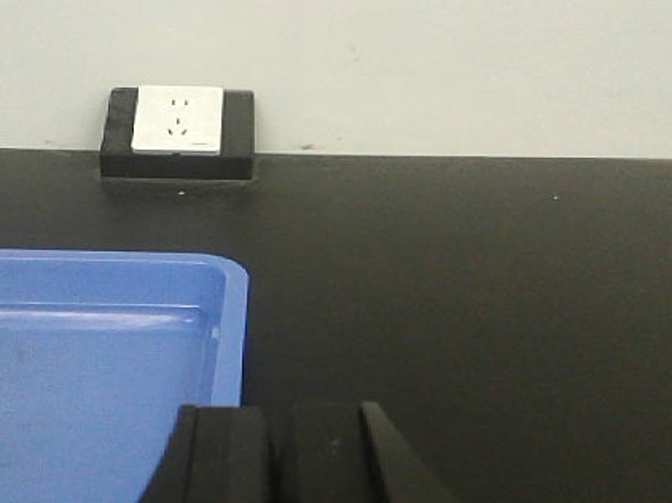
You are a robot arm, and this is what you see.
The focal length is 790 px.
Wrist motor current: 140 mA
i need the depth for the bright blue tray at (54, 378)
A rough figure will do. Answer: 0.45 m
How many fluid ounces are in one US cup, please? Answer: 8 US fluid ounces
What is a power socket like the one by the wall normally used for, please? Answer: Plugging in electrical devices
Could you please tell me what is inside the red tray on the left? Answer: The tray on the left is blue, not red, and no items are visible in it.
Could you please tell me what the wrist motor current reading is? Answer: The wrist motor current is 140 mA.
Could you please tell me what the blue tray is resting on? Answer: The blue tray is resting on the dark table.
